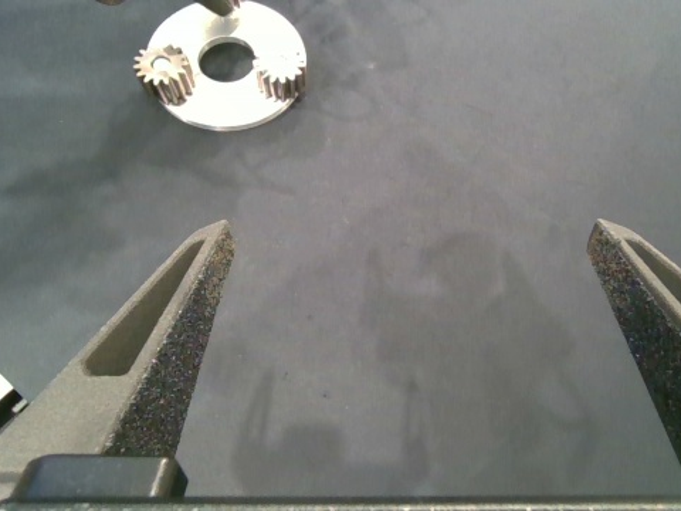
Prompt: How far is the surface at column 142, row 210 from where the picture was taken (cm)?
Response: approx. 37.1 centimeters

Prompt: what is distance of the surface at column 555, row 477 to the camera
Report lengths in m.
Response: approx. 0.315 meters

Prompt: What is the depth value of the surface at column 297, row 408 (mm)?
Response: approx. 327 millimeters

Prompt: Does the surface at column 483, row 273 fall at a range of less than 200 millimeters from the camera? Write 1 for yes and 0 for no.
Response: 0

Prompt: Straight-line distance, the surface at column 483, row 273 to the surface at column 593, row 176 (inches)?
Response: approx. 5.6 inches

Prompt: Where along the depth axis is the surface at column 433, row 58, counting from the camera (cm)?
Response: approx. 43.1 centimeters

